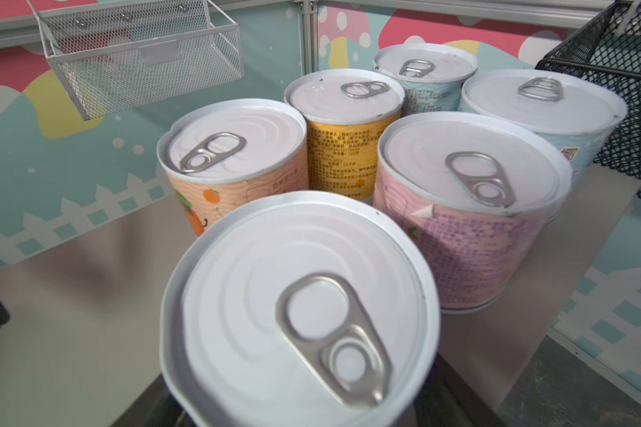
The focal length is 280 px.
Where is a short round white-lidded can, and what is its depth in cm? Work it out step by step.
Position in the image: (300, 316)
Edges: (161, 322), (439, 326)
Size in pixels = sqrt((439 - 161)^2 + (326 - 322)^2) = 278 px
True size: about 6.9 cm
Depth = focal length * true size / size in pixels = 280 * 6.9 / 278 = 6.9 cm
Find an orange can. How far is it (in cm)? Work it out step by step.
Position in the image: (232, 151)
Edges: (171, 184), (306, 126)
Size in pixels = sqrt((306 - 171)^2 + (184 - 126)^2) = 147 px
True size: about 7.0 cm
Depth = focal length * true size / size in pixels = 280 * 7.0 / 147 = 13.3 cm
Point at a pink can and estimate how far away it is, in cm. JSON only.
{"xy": [473, 180], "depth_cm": 10.9}
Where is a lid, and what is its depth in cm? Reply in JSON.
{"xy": [550, 102], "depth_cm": 15.2}
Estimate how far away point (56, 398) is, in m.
0.12
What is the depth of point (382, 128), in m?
0.16
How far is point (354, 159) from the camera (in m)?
0.16
